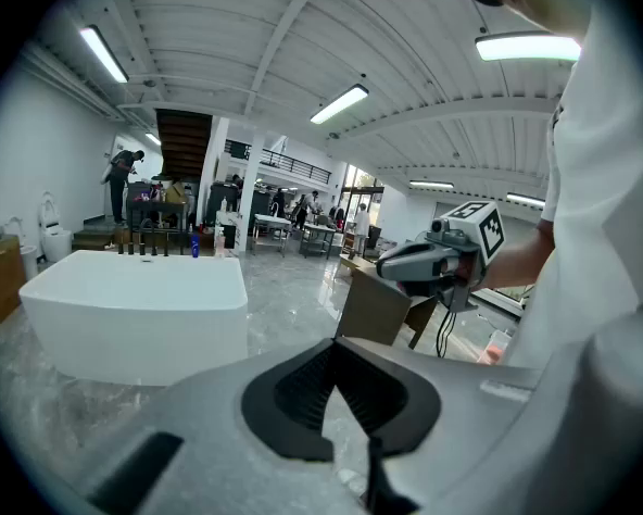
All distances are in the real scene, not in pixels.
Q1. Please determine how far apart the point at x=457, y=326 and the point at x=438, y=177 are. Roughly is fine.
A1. Around 367 cm

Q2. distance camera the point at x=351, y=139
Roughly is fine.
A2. Around 282 cm

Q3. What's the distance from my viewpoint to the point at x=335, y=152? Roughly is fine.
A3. Around 369 cm

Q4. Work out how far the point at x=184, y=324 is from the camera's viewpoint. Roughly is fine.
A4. Around 60 cm

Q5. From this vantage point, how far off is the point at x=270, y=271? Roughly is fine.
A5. Around 274 cm

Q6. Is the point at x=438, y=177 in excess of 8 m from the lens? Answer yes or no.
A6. No

